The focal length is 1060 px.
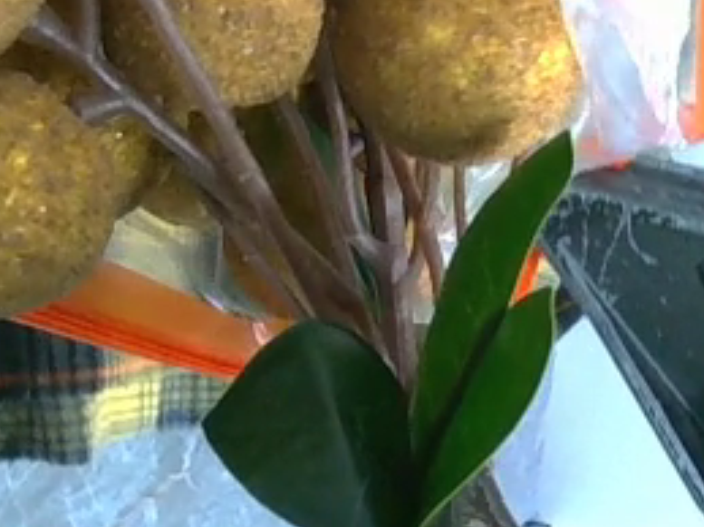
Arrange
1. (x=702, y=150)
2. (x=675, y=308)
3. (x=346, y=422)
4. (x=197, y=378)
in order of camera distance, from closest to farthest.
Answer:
1. (x=346, y=422)
2. (x=675, y=308)
3. (x=197, y=378)
4. (x=702, y=150)

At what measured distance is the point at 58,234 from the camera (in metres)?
0.111

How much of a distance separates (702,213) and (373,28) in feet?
0.290

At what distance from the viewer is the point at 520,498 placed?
68.8cm

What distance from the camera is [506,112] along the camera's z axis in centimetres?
11.9

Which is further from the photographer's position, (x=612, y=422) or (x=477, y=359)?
(x=612, y=422)

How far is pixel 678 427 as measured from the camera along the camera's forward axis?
0.202m

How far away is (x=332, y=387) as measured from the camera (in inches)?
4.28

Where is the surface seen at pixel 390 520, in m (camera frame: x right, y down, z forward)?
(0.004, 0.025, 0.101)

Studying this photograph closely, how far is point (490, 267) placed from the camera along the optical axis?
113 mm

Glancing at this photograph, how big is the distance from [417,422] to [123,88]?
0.047 m

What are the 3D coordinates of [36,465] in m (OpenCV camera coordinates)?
(-0.065, 0.042, 0.222)

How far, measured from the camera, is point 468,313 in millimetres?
111

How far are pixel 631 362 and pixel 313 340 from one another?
105 millimetres

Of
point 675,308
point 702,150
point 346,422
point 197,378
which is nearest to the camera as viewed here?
point 346,422

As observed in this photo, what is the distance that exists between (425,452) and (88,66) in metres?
0.053

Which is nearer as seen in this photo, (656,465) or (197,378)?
(197,378)

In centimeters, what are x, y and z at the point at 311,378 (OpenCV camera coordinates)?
(-0.4, 1.2, 10.9)

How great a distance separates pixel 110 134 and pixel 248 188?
1.6cm

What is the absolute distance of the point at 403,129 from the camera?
0.402 feet

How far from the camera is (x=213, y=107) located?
0.114 metres

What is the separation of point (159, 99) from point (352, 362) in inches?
1.39
